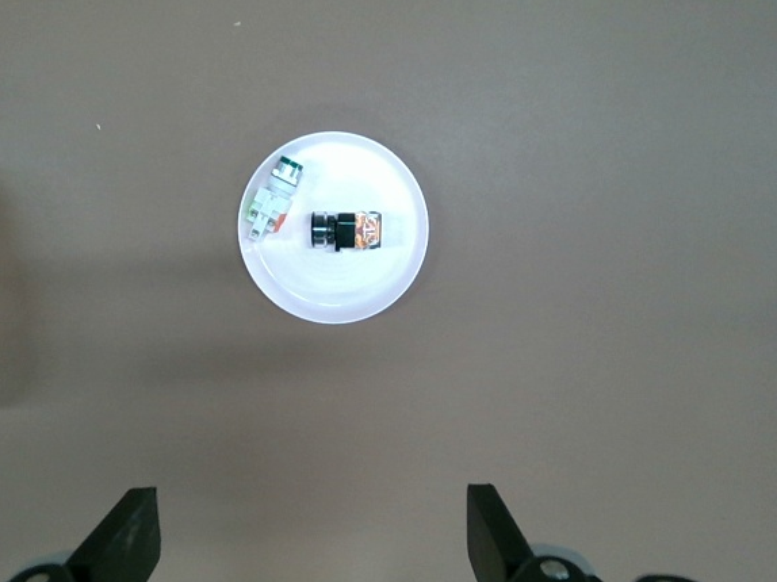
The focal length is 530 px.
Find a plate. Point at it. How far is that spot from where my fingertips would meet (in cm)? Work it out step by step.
Where the fingertips would meet: pixel (312, 496), depth: about 16.4 cm
Plate: pixel (324, 286), depth: about 53.3 cm
Forward = object depth - fingertip depth = 53.3 - 16.4 = 36.9 cm
Right of the fingertips: about -1.2 cm
Down from the fingertips: about -7.9 cm
Distance = sqrt(forward^2 + right^2 + down^2) = sqrt(36.9^2 + (-1.2)^2 + (-7.9)^2) = 37.8 cm
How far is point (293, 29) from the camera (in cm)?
48.5
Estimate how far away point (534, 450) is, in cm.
56.5
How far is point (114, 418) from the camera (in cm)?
57.0
